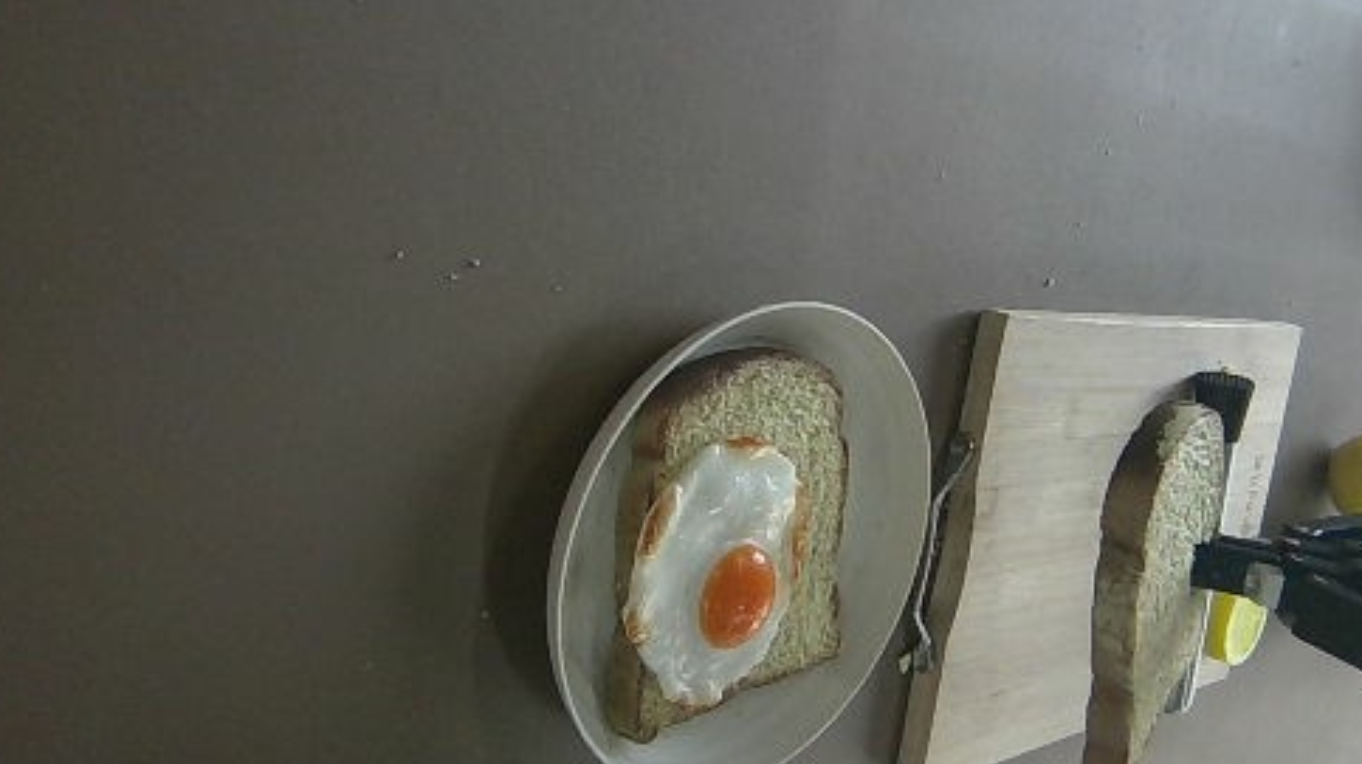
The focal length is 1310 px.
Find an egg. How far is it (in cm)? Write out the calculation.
Position in the image: (717, 556)
Opposite edges: (674, 697), (754, 438)
Apparent span = √((754 - 674)² + (697 - 438)²) = 271 px
True span ≈ 10.1 cm
Depth = focal length × true span / apparent span = 1310 × 10.1 / 271 = 48.8 cm
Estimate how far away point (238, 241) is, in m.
0.37
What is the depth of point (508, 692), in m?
0.47
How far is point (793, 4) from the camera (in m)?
0.50
